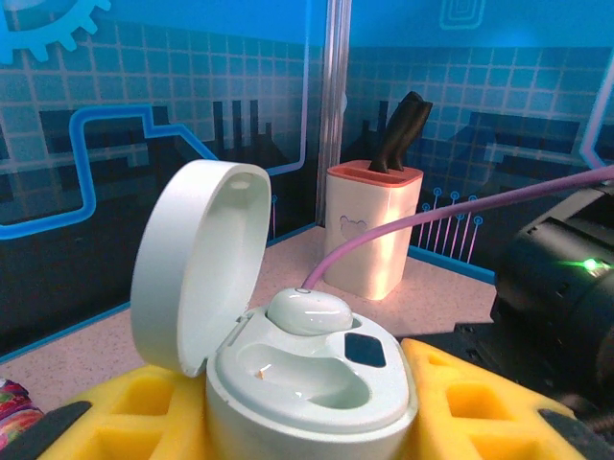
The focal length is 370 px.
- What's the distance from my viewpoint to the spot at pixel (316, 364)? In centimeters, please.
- 7.0cm
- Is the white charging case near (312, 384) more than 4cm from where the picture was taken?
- Yes
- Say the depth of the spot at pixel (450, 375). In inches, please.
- 2.7in
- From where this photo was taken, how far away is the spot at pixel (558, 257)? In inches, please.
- 6.6in
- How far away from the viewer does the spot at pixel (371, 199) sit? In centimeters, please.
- 55.8cm
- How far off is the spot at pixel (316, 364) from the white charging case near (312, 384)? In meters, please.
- 0.004m
